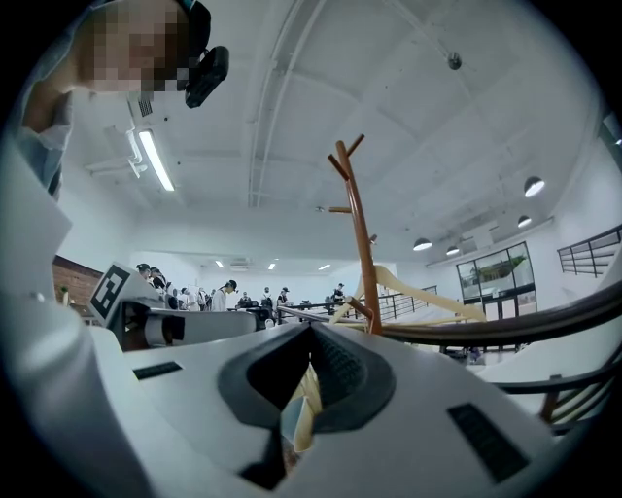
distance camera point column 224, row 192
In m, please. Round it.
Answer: 2.8 m
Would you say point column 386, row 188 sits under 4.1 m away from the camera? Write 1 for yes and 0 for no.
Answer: 1
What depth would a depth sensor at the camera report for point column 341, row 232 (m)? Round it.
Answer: 3.9 m
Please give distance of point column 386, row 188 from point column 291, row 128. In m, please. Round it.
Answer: 2.5 m
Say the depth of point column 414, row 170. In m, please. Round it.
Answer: 2.7 m
